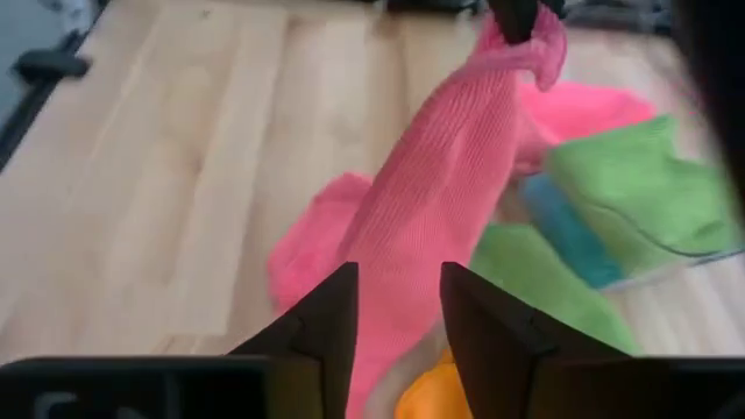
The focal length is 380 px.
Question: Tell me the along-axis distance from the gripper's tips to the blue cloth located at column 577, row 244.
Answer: 15.8cm

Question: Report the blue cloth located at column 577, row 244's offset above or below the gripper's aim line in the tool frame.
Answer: 6.6cm down

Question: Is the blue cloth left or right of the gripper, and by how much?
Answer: 14.4cm right

